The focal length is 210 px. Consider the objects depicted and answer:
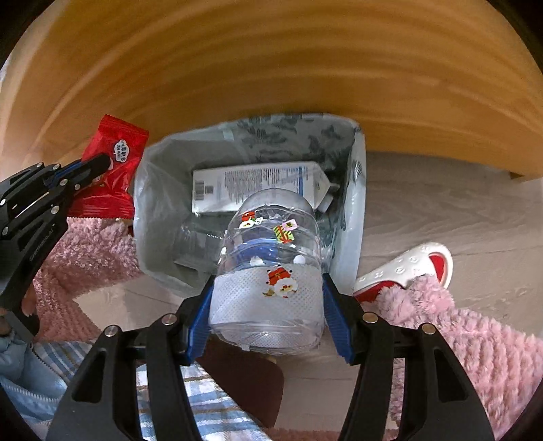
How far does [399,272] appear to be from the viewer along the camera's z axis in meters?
0.293

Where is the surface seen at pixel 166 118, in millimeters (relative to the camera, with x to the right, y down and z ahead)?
(-112, -114, 184)

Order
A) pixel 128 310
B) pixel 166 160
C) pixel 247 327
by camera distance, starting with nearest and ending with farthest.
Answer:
pixel 247 327
pixel 166 160
pixel 128 310

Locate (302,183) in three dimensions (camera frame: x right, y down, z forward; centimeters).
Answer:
(4.5, -5.8, 28.5)

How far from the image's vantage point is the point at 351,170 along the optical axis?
18.5 cm

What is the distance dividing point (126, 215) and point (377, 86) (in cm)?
23.8

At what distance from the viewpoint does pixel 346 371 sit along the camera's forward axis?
361 mm

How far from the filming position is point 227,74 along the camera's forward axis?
0.128m

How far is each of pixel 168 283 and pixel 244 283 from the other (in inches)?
8.05

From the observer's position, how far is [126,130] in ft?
0.442

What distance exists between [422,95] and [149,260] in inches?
14.41

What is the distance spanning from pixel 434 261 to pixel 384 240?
0.349 feet

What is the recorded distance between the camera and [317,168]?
280 mm

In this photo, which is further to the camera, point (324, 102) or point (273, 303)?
point (324, 102)

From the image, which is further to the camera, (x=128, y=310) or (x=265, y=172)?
(x=128, y=310)

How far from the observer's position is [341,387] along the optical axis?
1.186 ft

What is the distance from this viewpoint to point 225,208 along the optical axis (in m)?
0.305

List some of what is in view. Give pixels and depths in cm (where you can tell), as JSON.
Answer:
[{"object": "trash bin", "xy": [356, 210], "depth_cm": 18.3}, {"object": "white carton", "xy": [251, 187], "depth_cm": 29.9}, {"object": "clear plastic bottle", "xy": [271, 271]}]
